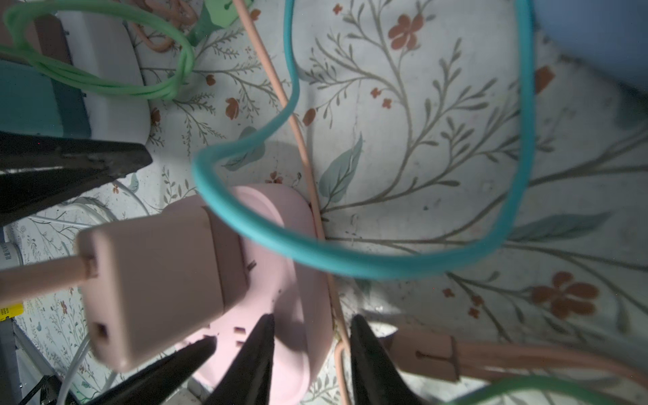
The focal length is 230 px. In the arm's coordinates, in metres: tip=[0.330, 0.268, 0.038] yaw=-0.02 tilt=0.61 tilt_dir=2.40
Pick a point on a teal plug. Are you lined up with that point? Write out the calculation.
Teal plug: pixel (219, 14)
Going straight down, the gripper lands at: (310, 327)
Offset right in the image: about -0.057 m
Offset up in the image: about 0.137 m
Image right, in the arm's axes = (cos(yaw), sin(yaw)) = (cos(-0.02), sin(-0.02)) = (1.000, -0.020)
Image up, in the arm's axes = (-sin(yaw), cos(yaw)) = (0.020, 1.000)
Move = offset right * image right + offset up * image up = -0.057 * (1.000, -0.020) + 0.137 * (0.020, 1.000) = (-0.054, 0.138) m
Goal = tip + move = (0.330, 0.268) + (-0.054, 0.138) = (0.276, 0.406) m
Distance to move = sqrt((-0.054)^2 + 0.138^2) = 0.148 m
Lined up (within 0.02 m)? 0.148 >= 0.02, so no
